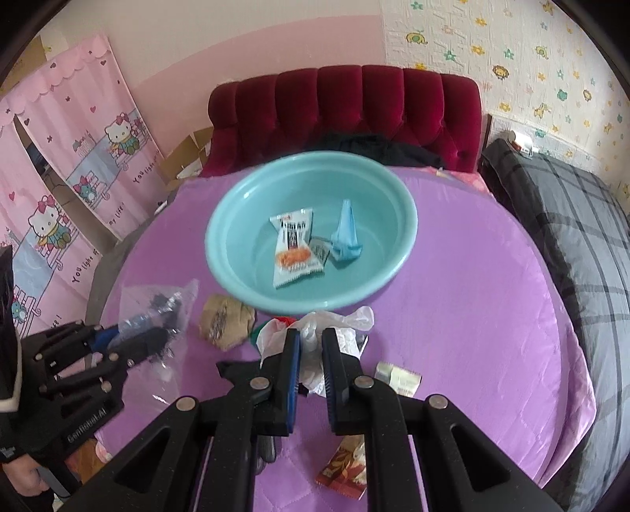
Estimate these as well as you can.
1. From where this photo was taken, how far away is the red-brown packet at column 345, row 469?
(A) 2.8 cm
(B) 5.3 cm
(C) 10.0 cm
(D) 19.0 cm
(D)
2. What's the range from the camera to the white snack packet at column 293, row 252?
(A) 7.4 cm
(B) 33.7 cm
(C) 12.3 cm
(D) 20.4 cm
(B)
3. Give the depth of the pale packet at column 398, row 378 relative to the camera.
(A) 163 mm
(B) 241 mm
(B)
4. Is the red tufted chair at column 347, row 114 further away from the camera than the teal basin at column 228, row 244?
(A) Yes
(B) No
(A)
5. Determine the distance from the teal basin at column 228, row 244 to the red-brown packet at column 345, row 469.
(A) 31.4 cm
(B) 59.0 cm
(A)
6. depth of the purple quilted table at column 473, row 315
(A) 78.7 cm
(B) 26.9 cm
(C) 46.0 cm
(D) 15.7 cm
(B)
